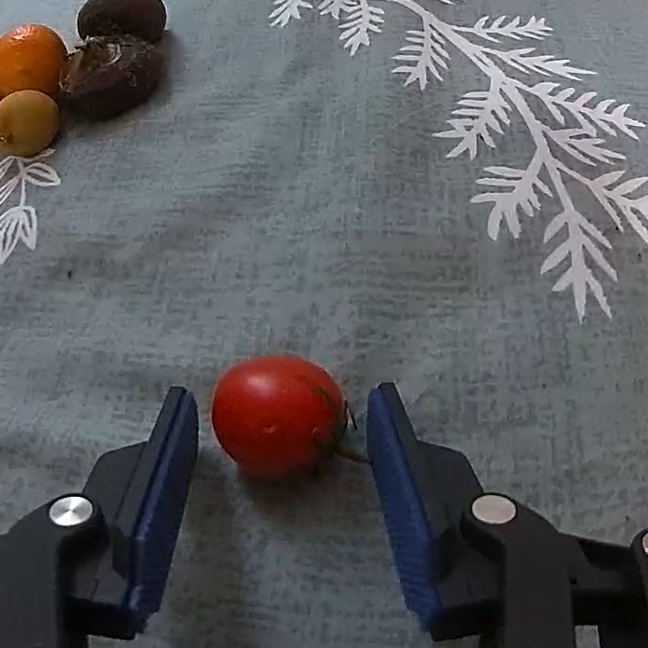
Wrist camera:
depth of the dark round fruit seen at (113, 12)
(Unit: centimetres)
Depth: 22.4 centimetres.

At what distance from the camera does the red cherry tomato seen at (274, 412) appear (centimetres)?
The red cherry tomato seen at (274, 412) sits about 10.8 centimetres away.

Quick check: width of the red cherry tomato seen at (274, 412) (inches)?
1.1 inches or so.

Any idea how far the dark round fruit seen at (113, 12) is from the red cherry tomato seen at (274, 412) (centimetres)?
Somewhere around 19.1 centimetres.

